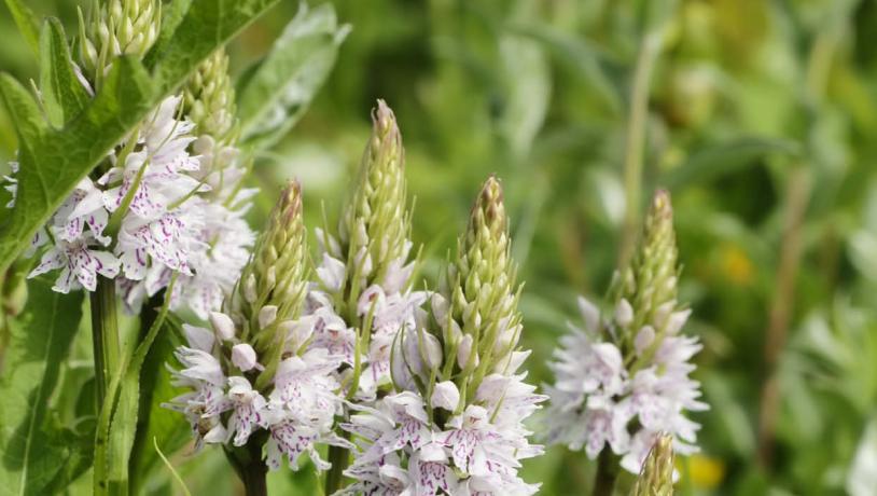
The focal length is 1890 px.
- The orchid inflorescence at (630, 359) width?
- 3.2cm
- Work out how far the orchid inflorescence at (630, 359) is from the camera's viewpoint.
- 42.8cm
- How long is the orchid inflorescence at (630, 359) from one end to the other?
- 6.0cm
